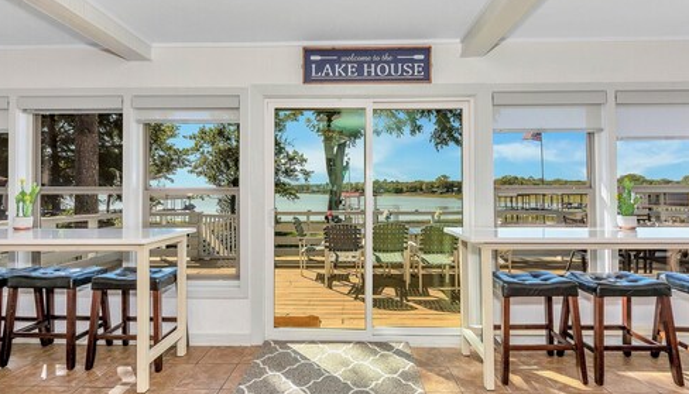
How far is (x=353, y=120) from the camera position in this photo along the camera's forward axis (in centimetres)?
366

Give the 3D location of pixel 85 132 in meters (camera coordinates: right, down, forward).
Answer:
(-2.31, -0.58, 3.67)

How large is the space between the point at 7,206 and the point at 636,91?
5318mm

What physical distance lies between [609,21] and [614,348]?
2317 millimetres

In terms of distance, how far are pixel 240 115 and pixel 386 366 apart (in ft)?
7.40

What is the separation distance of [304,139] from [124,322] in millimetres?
2016

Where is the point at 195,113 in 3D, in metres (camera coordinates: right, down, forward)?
(-1.26, -0.70, 3.53)

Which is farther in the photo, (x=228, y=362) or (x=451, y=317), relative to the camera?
(x=451, y=317)

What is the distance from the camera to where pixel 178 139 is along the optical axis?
3667 mm

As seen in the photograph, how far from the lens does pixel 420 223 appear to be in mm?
3810

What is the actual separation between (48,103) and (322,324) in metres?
2.98

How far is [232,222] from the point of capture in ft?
12.1

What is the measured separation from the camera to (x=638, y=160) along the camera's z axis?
371 centimetres

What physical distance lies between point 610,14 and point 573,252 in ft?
5.97

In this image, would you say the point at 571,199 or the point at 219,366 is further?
the point at 571,199

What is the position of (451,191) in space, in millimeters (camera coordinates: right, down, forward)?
(900, -46, 3709)

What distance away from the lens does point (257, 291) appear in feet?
11.5

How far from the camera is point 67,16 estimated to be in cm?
264

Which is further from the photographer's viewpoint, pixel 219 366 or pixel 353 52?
pixel 353 52

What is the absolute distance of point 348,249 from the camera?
3.72 metres

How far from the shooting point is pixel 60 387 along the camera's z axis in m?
2.56
